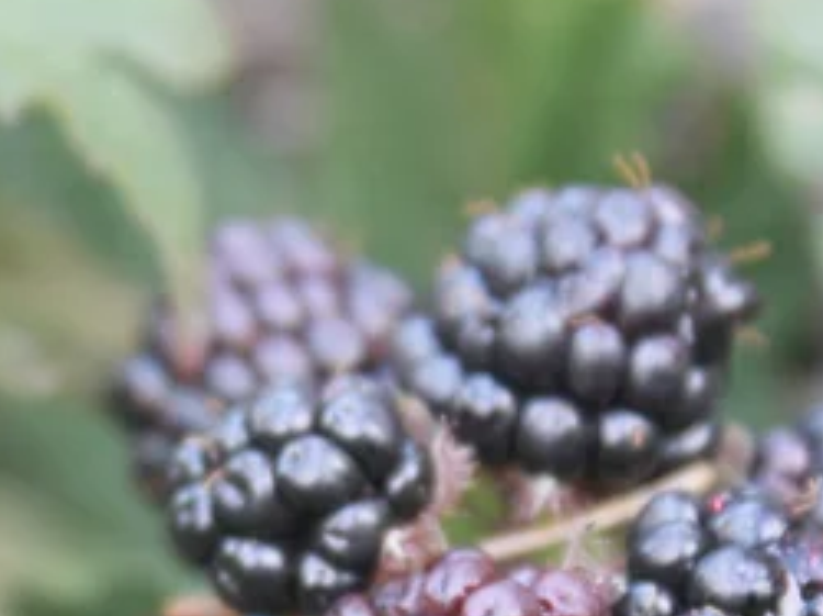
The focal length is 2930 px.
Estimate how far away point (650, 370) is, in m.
0.131
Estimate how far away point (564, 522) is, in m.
0.133
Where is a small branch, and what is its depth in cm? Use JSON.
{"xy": [600, 515], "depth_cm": 13.3}
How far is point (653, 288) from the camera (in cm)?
13.2
